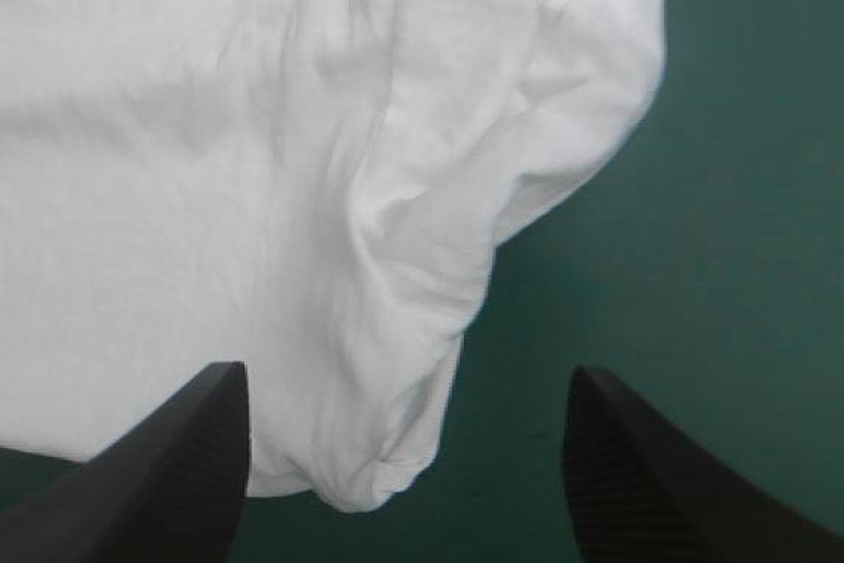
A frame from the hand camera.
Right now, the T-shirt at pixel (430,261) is 13cm from the gripper tips.
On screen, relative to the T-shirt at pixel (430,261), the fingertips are lower.
